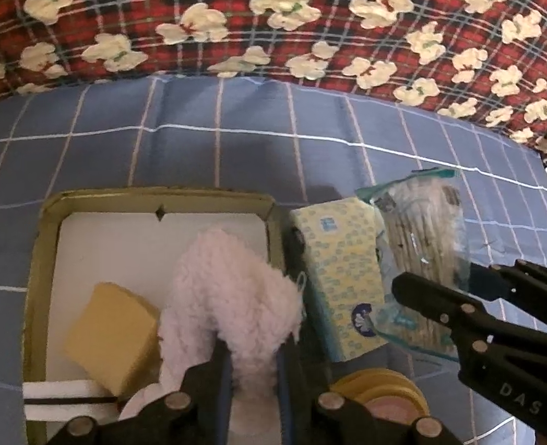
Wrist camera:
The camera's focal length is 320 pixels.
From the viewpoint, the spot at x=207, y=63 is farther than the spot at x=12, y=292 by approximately 14 centimetres.
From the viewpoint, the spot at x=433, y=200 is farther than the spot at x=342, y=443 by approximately 11 centimetres.
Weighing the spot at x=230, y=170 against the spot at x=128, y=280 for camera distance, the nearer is the spot at x=128, y=280.
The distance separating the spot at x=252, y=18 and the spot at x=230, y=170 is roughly 17 centimetres.
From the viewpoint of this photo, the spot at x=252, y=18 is 30 centimetres away.
